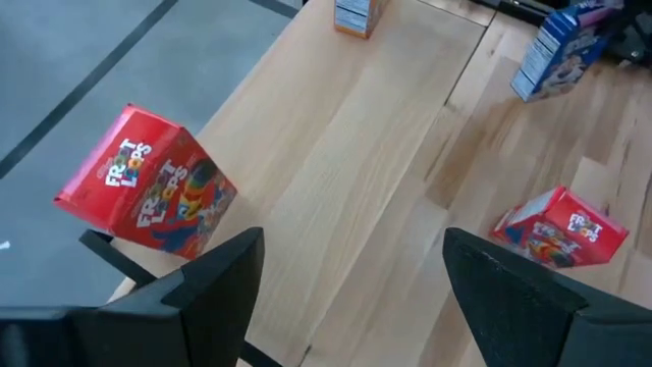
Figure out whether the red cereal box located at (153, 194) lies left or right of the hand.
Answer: left
